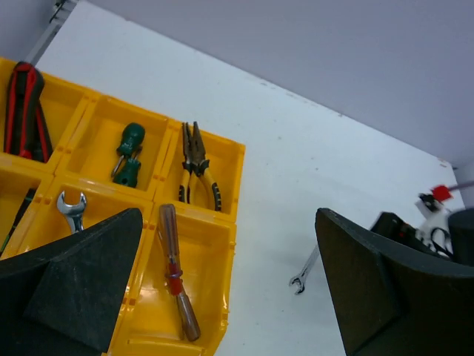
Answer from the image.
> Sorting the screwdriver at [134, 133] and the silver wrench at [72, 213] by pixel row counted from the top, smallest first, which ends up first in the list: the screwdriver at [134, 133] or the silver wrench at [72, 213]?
The screwdriver.
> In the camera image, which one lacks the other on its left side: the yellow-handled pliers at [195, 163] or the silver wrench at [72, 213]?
The silver wrench.
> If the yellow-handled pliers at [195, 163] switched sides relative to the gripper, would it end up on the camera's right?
Yes.
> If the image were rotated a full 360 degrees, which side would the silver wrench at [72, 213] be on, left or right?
Left.
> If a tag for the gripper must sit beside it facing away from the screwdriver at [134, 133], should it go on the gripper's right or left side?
Right.
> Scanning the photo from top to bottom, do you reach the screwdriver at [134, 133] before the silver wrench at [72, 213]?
Yes.
